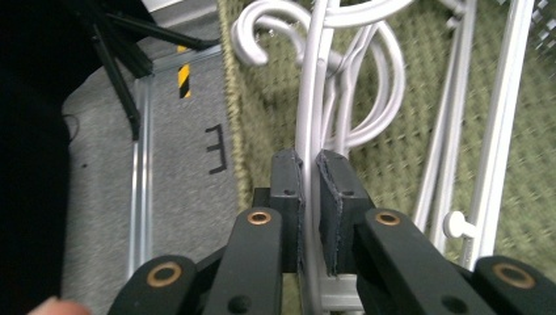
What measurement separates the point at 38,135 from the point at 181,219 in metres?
0.63

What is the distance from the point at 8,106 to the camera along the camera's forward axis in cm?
94.3

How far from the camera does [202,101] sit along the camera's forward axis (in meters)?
1.17

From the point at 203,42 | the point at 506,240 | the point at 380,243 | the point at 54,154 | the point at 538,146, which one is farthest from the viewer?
the point at 203,42

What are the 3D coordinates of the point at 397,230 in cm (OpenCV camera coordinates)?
(2.8, 1.7, 6.6)

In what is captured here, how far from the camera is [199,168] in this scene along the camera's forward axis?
1040 mm

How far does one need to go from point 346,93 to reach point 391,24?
15.0 cm

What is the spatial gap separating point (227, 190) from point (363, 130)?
82.7cm

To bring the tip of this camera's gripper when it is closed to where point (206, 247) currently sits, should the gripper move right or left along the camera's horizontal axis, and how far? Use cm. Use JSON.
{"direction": "left", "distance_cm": 24.3}

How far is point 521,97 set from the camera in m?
0.24

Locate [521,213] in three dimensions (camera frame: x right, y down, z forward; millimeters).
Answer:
(177, 41, 206)

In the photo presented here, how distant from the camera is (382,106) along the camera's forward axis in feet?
0.73

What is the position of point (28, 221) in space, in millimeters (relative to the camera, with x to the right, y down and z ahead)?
(-796, 203, 898)

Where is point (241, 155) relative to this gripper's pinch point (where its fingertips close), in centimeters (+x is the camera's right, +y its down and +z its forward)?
(-2.8, -0.8, 2.7)

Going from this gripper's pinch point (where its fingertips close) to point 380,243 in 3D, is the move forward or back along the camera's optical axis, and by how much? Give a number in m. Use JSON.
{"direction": "back", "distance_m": 0.051}

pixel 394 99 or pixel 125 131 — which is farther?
pixel 125 131

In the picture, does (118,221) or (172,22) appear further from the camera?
(172,22)

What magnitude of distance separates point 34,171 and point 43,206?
126mm

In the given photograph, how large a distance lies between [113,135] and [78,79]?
0.932 feet

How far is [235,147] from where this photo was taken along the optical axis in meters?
0.14

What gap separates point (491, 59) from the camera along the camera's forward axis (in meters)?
0.26

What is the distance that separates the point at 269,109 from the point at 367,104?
0.10 metres

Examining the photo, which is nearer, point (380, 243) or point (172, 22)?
point (380, 243)

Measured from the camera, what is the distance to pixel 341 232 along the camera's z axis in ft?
0.26

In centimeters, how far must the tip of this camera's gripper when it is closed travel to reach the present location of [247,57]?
11.5

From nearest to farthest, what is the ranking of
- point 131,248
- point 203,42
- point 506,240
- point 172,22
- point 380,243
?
point 380,243 → point 506,240 → point 131,248 → point 203,42 → point 172,22

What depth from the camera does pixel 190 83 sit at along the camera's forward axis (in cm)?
122.5
